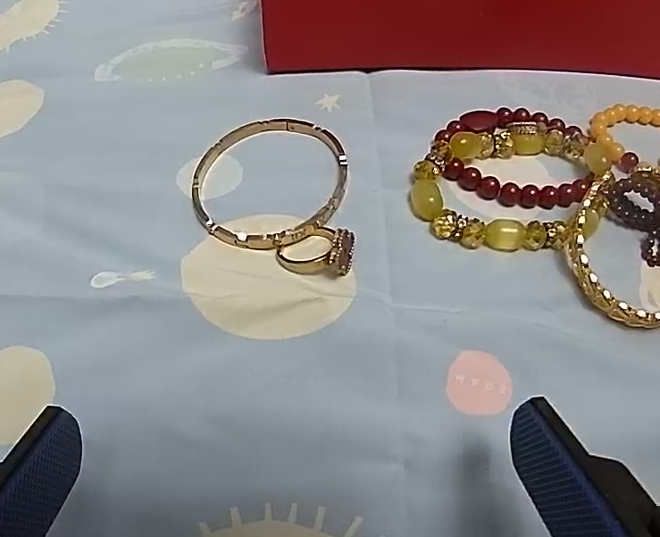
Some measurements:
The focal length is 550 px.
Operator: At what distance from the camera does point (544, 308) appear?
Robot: Around 16.3 centimetres
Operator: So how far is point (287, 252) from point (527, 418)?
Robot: Around 9.2 centimetres
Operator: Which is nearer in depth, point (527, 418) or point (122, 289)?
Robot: Point (527, 418)
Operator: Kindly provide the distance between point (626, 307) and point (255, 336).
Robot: Around 11.5 centimetres
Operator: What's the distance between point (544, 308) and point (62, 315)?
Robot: Around 15.1 centimetres
